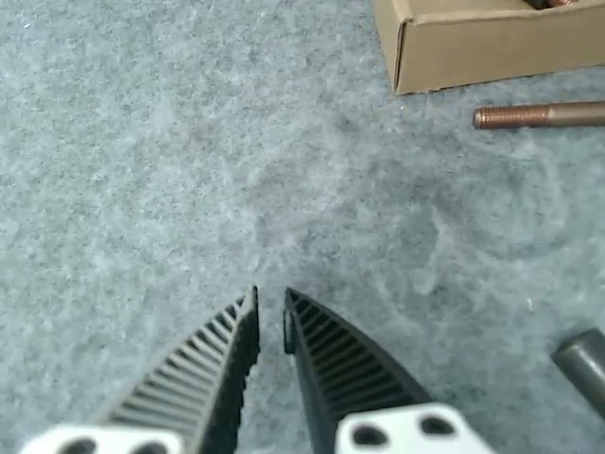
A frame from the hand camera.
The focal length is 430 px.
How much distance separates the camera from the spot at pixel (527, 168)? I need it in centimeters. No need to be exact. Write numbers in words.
Sixteen centimetres
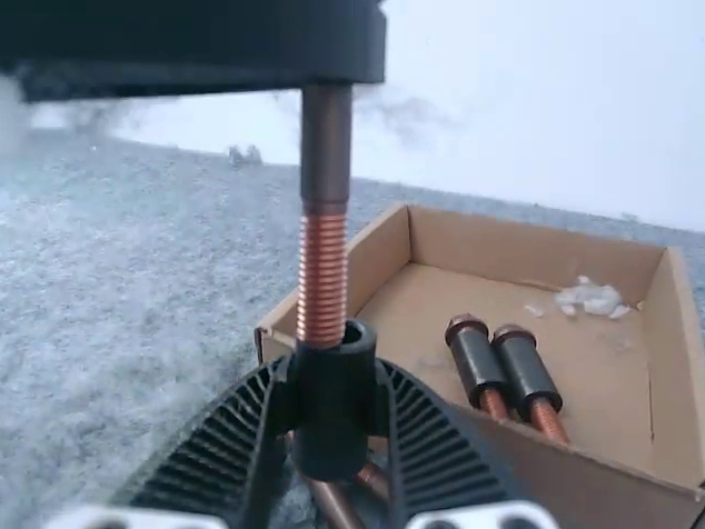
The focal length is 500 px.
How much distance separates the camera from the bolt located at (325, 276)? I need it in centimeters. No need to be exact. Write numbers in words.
Ten centimetres
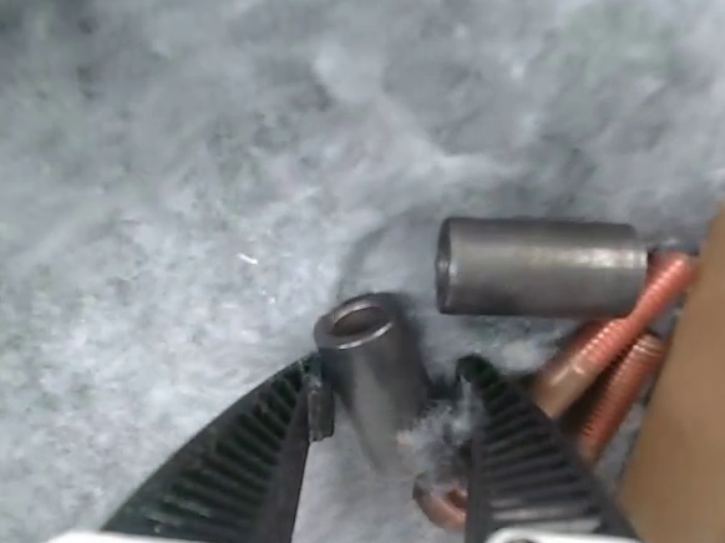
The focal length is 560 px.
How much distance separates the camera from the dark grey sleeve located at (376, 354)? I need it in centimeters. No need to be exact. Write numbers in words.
Eleven centimetres
